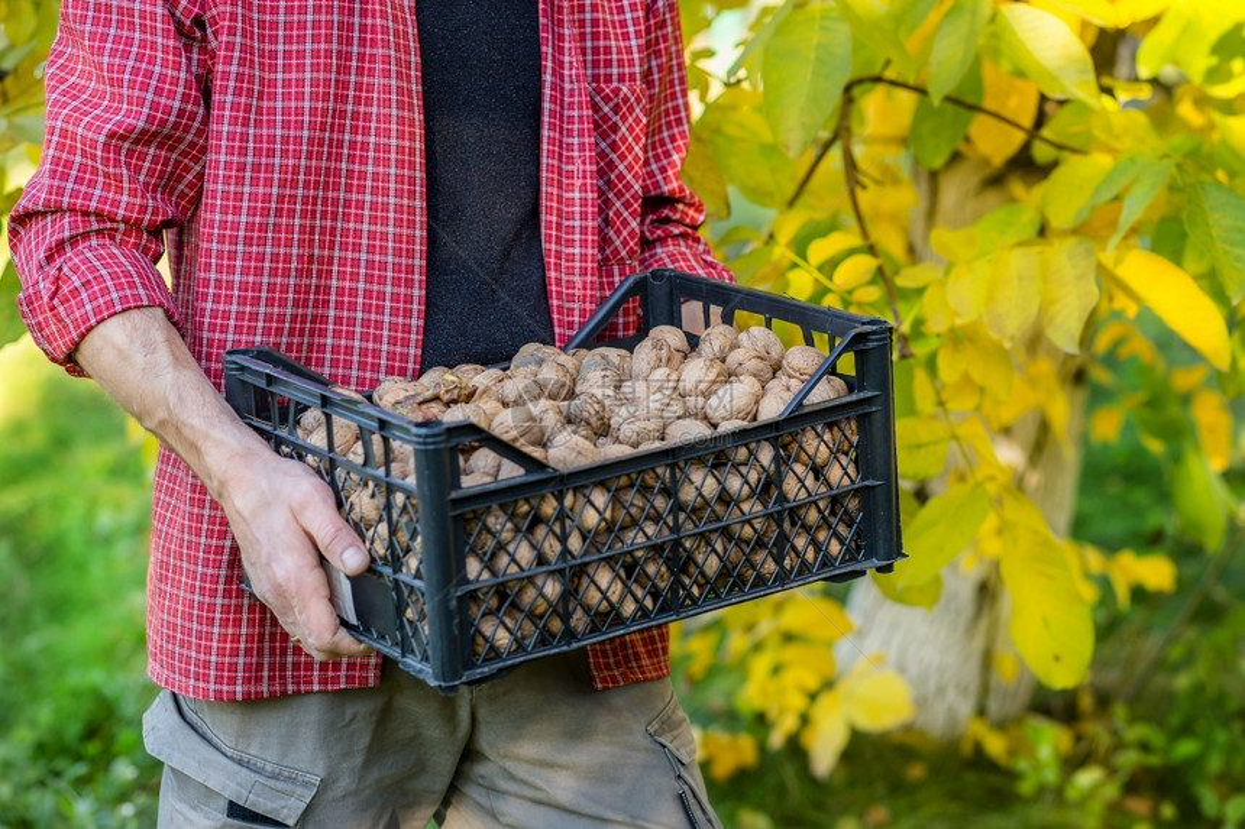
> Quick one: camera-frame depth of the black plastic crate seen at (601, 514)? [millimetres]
About 1306 mm from the camera.
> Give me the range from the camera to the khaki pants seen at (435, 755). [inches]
The depth is 62.6 in.
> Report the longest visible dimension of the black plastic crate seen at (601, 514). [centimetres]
Around 35.1 cm, longest side.
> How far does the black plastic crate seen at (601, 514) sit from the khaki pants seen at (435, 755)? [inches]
About 14.7 in apart.
